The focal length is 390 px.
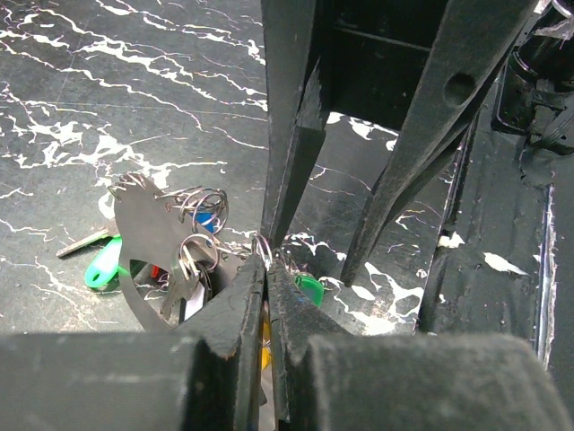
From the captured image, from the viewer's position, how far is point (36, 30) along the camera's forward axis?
0.337 meters

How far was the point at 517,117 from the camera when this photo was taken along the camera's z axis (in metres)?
0.339

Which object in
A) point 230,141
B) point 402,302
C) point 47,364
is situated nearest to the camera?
point 47,364

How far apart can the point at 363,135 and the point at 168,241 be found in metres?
0.190

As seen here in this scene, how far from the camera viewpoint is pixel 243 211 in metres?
0.260

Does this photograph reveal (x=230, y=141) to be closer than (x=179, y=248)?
No

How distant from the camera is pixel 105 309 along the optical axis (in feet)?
0.705

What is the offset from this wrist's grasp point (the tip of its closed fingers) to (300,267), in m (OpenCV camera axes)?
(0.016, 0.013, 0.095)

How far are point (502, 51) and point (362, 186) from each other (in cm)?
17.7

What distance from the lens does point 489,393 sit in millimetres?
31

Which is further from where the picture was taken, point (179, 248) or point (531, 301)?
point (531, 301)

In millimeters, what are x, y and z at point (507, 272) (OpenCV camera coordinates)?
(146, 38, 262)

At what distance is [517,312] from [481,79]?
0.625 ft

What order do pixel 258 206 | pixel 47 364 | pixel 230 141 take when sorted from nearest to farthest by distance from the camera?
pixel 47 364, pixel 258 206, pixel 230 141

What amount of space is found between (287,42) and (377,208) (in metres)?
0.064

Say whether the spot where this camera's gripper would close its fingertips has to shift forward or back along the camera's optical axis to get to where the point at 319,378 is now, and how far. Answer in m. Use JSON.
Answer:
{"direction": "back", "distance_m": 0.114}

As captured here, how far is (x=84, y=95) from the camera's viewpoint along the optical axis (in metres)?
0.301

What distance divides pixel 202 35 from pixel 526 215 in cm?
31.3

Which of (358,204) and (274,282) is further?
(358,204)

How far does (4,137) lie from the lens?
0.270 meters

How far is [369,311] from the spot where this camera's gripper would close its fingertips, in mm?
109

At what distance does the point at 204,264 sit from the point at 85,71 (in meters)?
0.239

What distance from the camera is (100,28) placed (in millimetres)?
348

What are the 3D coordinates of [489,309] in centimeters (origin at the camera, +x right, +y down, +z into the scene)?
(12.7, 5.9, 24.7)

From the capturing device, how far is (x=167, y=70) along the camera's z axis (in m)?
0.327

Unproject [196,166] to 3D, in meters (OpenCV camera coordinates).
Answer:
(-0.065, -0.035, 0.276)

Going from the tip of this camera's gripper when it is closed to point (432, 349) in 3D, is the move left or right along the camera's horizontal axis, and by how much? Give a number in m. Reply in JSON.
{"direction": "right", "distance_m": 0.021}
